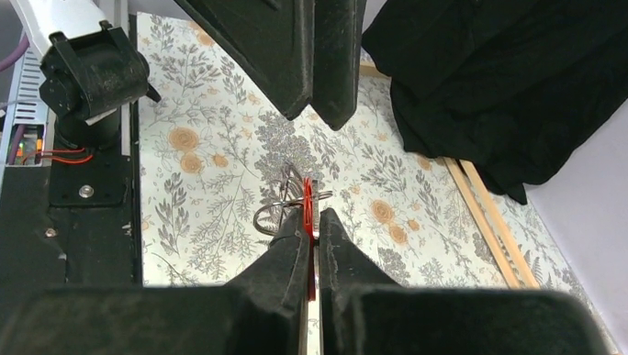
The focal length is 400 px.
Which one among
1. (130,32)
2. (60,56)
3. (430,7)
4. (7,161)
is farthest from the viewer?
(130,32)

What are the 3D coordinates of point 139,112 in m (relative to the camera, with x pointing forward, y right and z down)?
(0.525, -0.232, -0.087)

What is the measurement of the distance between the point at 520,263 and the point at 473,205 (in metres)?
0.12

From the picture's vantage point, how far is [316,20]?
16.1 cm

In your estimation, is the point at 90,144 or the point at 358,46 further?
the point at 90,144

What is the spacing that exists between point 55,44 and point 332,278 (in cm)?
37.5

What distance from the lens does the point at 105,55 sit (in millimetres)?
371

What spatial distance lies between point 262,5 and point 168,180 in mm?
394

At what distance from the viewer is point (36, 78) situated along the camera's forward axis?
49.0 cm

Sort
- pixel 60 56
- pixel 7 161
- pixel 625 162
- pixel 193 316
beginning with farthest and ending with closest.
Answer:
pixel 625 162, pixel 7 161, pixel 60 56, pixel 193 316

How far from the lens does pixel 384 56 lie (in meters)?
0.61

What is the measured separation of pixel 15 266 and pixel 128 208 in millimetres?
115

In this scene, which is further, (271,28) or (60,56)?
(60,56)

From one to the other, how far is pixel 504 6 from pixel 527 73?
13.7cm

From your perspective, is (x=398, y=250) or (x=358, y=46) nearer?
(x=358, y=46)

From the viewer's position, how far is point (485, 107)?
688 mm

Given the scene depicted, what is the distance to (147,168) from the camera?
485 millimetres

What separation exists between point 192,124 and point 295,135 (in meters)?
0.15

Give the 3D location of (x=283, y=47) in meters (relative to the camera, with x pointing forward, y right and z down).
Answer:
(0.130, -0.010, -0.043)

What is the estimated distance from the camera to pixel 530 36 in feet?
1.92

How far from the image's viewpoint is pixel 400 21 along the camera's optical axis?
565mm

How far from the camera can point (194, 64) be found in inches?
24.26

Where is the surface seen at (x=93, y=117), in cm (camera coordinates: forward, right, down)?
(38.4, -21.5, -5.8)
